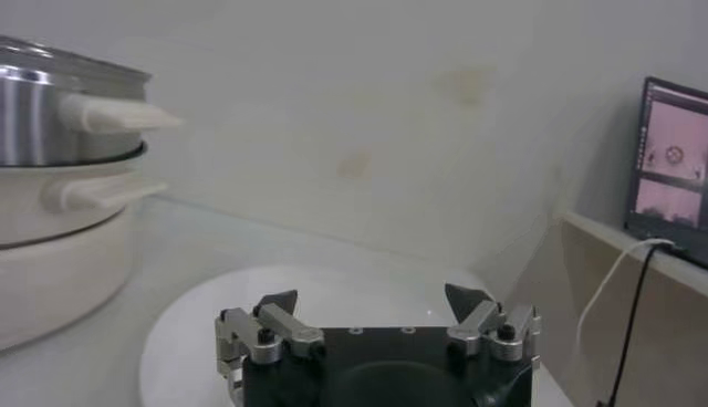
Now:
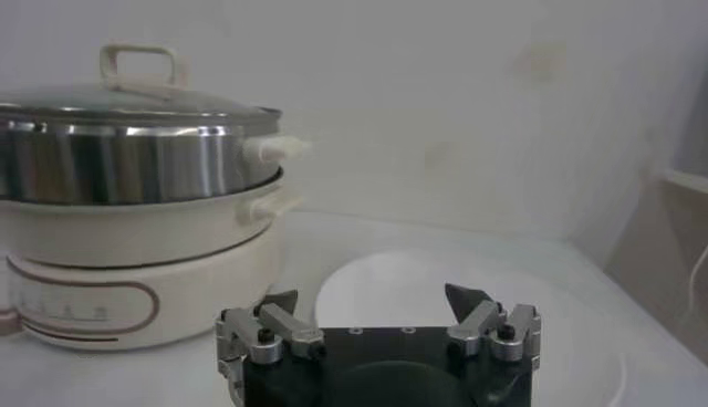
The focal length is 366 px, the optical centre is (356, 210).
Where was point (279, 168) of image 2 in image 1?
[141, 145]
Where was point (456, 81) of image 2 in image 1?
[381, 89]
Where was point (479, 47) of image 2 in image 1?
[409, 58]
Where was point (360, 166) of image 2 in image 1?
[267, 165]
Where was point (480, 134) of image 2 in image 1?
[400, 149]
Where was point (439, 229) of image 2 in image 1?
[346, 245]
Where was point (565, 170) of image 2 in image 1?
[479, 200]
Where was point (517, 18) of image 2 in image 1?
[449, 36]
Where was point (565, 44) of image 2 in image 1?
[492, 72]
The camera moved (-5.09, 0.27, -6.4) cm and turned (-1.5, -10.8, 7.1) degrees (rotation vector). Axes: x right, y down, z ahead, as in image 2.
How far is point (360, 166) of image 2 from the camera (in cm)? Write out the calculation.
Same point in image 1: (267, 165)
Lens distortion: small
Without the rotation = (267, 165) rotated by (1.5, 10.8, -7.1) degrees = (332, 164)
Disparity in x = 332 - 360 = -28 px
Pixels from centre = 332 - 356 = -24 px
Depth = (focal length · move right - pixels from centre · move ahead) / disparity = (366 · (-5.09) - (-24) · (-6.4)) / (-28) = (-1862.94 - 153.6) / (-28) = -2016.54 / (-28) = 72.0 cm
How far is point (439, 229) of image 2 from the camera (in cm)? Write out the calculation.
Same point in image 1: (346, 245)
Lens distortion: small
Without the rotation = (346, 245) rotated by (1.5, 10.8, -7.1) degrees = (419, 232)
Disparity in x = 419 - 439 = -20 px
Pixels from centre = 419 - 356 = 63 px
Depth = (focal length · move right - pixels from centre · move ahead) / disparity = (366 · (-5.09) - 63 · (-6.4)) / (-20) = (-1862.94 - (-403.2)) / (-20) = -1459.74 / (-20) = 73.0 cm
